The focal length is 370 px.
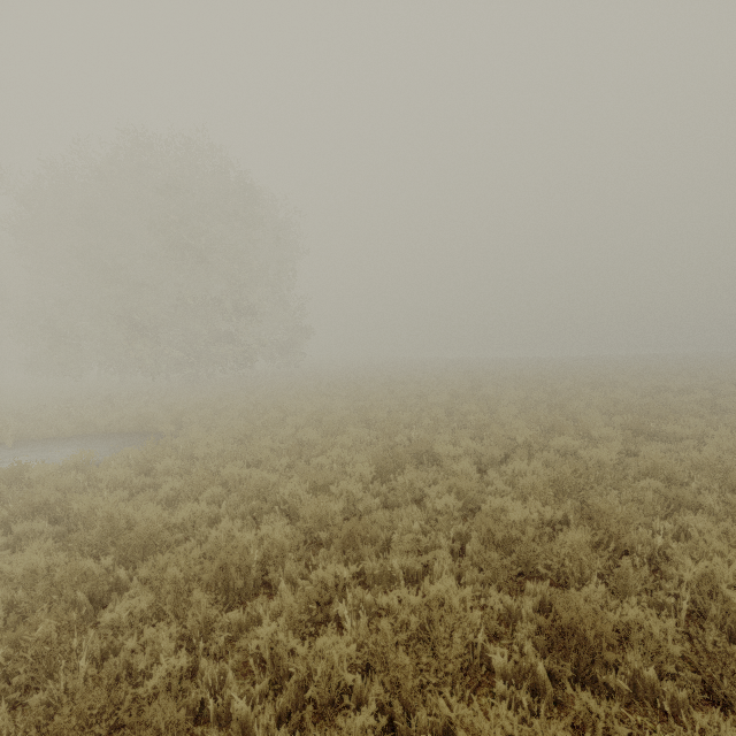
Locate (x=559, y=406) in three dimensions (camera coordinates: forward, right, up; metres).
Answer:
(12.47, 6.49, -1.31)

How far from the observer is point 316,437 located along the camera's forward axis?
10484 millimetres

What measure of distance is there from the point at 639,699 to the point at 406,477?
4288 millimetres

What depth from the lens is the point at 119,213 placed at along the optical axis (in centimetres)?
2406

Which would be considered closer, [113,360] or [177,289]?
[113,360]

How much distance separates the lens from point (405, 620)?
348 centimetres

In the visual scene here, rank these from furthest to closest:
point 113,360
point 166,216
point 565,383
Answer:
point 113,360
point 166,216
point 565,383

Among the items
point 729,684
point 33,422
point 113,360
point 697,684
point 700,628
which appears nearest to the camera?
point 729,684

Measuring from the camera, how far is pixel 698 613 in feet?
12.7

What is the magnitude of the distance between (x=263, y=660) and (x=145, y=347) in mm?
22265

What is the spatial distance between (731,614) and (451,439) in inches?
252

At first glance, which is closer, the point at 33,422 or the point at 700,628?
the point at 700,628

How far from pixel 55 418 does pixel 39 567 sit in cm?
1321

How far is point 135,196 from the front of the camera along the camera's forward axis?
23750mm

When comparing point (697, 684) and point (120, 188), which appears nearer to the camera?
point (697, 684)

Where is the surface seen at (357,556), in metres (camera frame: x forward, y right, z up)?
(4.82, -0.14, -2.46)

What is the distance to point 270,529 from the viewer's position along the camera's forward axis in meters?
4.98

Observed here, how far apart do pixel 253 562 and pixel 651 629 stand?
13.6 feet

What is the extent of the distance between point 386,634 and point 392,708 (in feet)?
1.91

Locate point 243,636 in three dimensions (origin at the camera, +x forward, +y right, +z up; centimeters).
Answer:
(377, -128, -275)

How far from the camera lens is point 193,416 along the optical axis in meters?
14.2

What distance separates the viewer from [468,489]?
20.4 feet

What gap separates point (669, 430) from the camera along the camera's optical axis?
9.51 m
